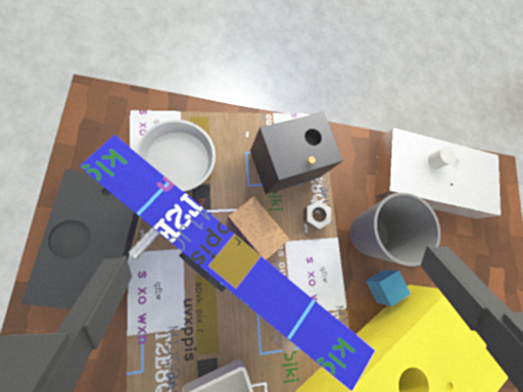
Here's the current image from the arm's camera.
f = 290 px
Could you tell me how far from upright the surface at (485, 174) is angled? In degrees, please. 90
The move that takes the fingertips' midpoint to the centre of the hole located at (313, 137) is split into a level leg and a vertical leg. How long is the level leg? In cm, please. 16.4
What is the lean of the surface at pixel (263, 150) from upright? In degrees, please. 1
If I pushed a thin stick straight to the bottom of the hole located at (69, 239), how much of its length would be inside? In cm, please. 0.5
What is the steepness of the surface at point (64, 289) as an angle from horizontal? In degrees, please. 0
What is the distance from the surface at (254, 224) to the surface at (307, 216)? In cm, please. 7.0
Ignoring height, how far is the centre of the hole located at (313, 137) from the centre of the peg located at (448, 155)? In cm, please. 19.3
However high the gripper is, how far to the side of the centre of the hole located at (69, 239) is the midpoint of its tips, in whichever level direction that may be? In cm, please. 16.9
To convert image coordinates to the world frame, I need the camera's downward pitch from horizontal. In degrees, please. 74
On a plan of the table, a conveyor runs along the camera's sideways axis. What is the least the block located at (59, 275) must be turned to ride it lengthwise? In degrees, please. 81
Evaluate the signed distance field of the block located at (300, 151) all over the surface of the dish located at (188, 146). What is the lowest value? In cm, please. 4.9
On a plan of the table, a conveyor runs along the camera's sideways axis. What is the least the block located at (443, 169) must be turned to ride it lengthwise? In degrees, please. 9
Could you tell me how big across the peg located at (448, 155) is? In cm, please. 2.4
